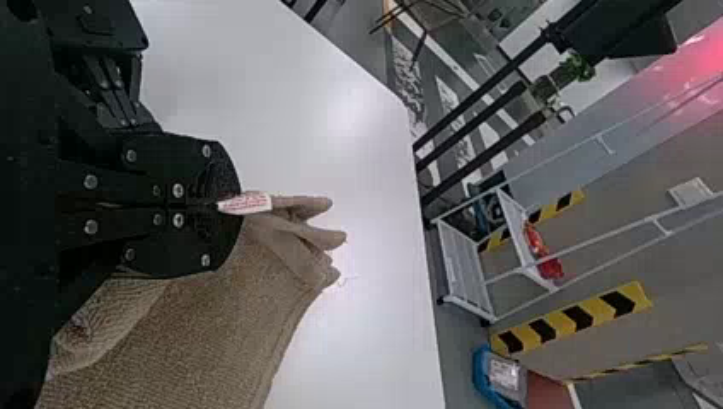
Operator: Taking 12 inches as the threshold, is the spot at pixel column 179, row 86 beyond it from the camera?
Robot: yes
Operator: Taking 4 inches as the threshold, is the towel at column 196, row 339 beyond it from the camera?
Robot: yes
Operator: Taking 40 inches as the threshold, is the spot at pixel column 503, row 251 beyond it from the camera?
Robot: yes
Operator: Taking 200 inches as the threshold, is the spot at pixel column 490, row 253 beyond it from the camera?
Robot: no
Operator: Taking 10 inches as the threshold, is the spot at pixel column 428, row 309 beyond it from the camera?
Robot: yes
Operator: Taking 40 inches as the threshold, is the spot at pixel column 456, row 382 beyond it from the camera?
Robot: yes
